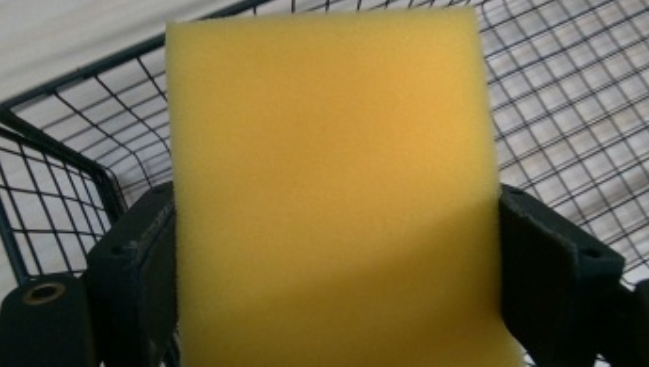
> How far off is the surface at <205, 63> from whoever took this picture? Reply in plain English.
Around 7.9 cm.
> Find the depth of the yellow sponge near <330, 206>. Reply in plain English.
Roughly 8.1 cm from the viewpoint.
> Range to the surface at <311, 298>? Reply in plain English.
It's 8.0 cm away.
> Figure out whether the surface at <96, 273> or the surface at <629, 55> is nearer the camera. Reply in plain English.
That's the surface at <96, 273>.
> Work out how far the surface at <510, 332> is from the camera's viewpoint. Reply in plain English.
I'd estimate 8.3 cm.
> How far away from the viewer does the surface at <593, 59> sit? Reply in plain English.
Looks like 21.0 cm.
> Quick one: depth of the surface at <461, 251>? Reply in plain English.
It's about 8.4 cm away.
